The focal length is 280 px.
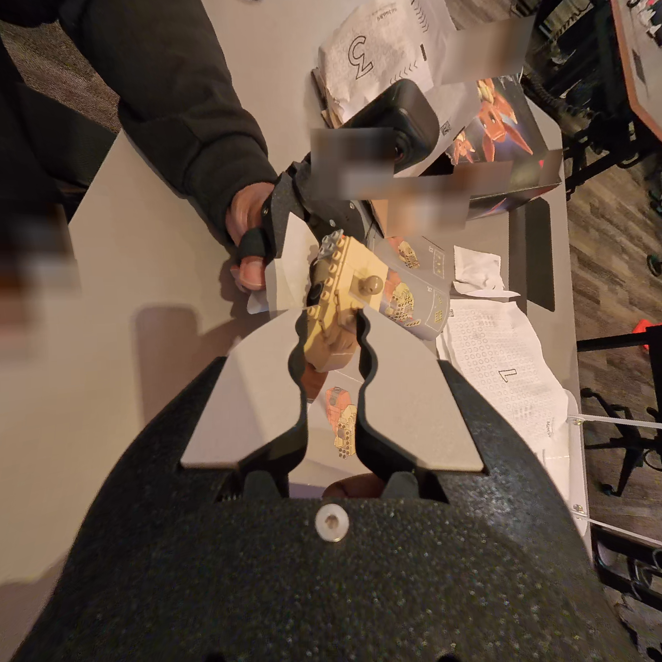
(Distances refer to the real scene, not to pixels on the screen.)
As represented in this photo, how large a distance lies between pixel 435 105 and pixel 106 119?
1316 mm

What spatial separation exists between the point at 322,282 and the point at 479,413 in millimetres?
104

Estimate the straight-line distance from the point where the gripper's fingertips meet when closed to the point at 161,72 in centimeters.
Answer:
26.9

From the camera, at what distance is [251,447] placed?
6.6 centimetres

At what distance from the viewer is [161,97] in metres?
0.24

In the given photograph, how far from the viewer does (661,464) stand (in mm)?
2110

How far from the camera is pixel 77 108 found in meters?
1.01

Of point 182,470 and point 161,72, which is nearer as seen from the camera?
point 182,470

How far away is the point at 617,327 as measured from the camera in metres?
2.38

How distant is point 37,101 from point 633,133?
10.328 ft

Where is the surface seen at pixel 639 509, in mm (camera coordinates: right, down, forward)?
(2169, 1252, 1953)

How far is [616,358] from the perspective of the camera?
2.29 meters

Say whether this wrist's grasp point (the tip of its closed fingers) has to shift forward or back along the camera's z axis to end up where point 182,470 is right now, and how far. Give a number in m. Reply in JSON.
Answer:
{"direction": "back", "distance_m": 0.083}

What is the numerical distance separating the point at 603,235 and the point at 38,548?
150.53 inches

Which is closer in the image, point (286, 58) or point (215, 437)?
point (215, 437)

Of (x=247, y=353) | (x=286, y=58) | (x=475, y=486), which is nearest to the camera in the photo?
(x=475, y=486)

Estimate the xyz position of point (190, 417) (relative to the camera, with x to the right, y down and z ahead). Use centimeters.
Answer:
(-3.7, 2.3, 7.3)

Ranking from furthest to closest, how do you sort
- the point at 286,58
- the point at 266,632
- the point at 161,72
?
the point at 286,58
the point at 161,72
the point at 266,632

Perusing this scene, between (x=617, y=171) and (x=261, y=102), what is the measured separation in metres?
4.50

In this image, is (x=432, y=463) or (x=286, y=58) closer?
(x=432, y=463)

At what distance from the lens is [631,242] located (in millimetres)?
2849

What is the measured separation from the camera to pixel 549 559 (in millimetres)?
49

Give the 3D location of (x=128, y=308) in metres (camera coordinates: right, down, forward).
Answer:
(-0.179, -0.020, 0.246)

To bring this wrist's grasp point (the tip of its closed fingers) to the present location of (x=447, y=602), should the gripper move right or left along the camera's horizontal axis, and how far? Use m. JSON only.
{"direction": "right", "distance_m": 0.017}

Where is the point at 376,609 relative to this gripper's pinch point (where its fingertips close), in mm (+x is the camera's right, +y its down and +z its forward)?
(7, 50, -104)

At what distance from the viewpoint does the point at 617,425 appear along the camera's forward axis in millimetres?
1852

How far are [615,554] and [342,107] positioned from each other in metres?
2.69
